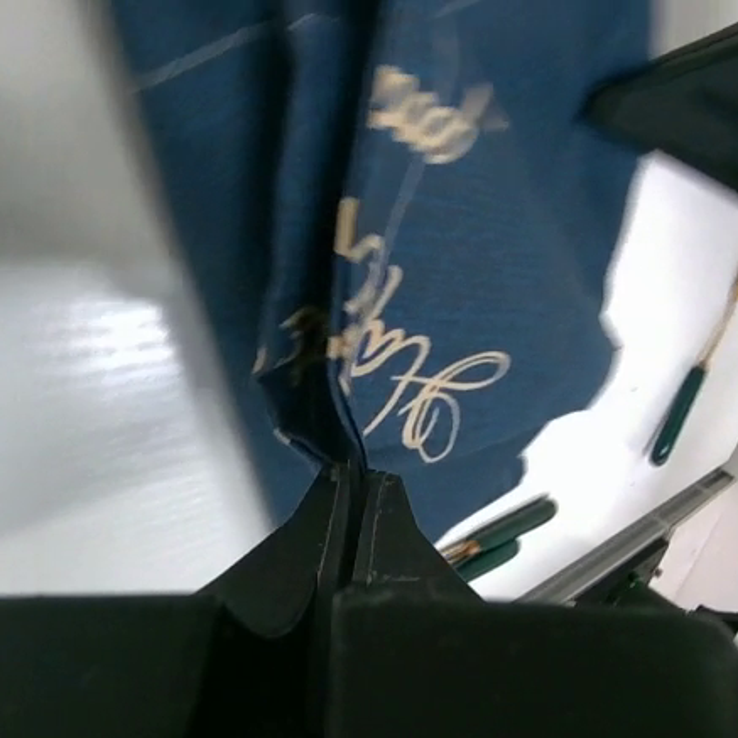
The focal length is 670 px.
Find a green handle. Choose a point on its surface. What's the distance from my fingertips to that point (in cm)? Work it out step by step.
Where the fingertips would meet: at (358, 485), depth: about 14.9 cm
Green handle: at (679, 409), depth: about 51.3 cm
Ahead = object depth - fingertip depth = 51.3 - 14.9 = 36.4 cm
Right of the fingertips: about 23.5 cm
Down from the fingertips: about -1.8 cm
Distance = sqrt(ahead^2 + right^2 + down^2) = sqrt(36.4^2 + 23.5^2 + (-1.8)^2) = 43.4 cm
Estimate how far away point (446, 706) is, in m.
0.031
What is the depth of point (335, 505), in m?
0.118
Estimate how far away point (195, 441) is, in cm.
20.3
